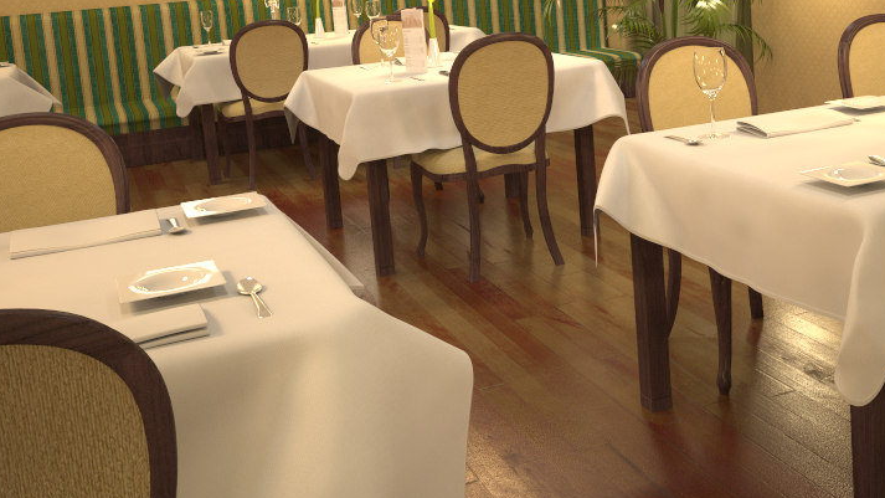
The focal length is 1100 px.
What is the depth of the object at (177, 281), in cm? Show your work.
Endpoints: (118, 292), (220, 272)
Physical size: about 17.3 cm
Size in the image = sqrt((220 - 118)^2 + (292 - 272)^2) = 104 px
Depth = focal length * physical size / size in the image = 1100 * 17.3 / 104 = 183.0 cm
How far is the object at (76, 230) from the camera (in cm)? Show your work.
Endpoints: (9, 245), (159, 222)
Physical size: about 30.4 cm
Size in the image = sqrt((159 - 9)^2 + (245 - 222)^2) = 152 px
Depth = focal length * physical size / size in the image = 1100 * 30.4 / 152 = 220.0 cm
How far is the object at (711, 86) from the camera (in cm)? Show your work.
Endpoints: (710, 47), (710, 136)
Physical size: about 22.9 cm
Size in the image = 136 - 47 = 89 px
Depth = focal length * physical size / size in the image = 1100 * 22.9 / 89 = 283.0 cm
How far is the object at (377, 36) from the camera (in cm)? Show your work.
Endpoints: (381, 17), (381, 65)
Physical size: about 22.4 cm
Size in the image = 65 - 17 = 48 px
Depth = focal length * physical size / size in the image = 1100 * 22.4 / 48 = 513.3 cm
